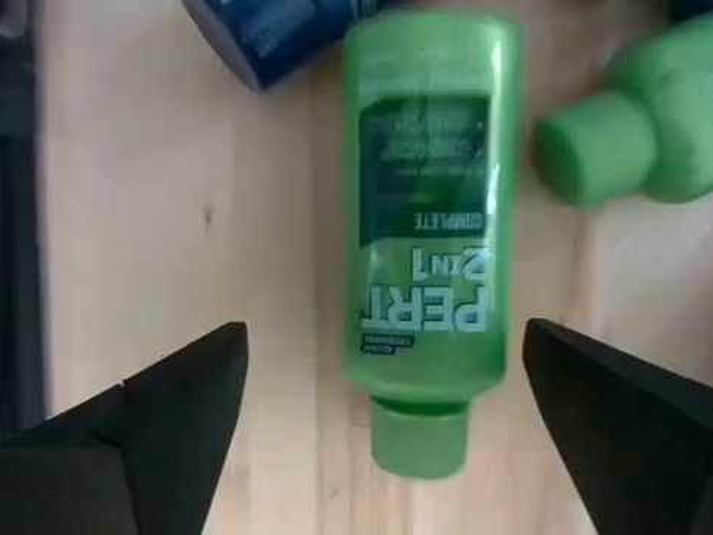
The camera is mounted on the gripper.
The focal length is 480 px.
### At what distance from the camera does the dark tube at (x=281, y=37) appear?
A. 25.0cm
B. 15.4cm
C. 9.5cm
C. 9.5cm

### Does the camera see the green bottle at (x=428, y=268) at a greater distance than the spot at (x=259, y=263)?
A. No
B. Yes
A. No

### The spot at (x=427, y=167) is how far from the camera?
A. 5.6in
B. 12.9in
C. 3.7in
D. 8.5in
C. 3.7in

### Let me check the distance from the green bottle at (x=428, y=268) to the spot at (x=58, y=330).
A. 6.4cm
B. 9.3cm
B. 9.3cm

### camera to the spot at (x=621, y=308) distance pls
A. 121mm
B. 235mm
A. 121mm

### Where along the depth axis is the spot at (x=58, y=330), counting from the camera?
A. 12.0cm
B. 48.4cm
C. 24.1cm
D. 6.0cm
A. 12.0cm

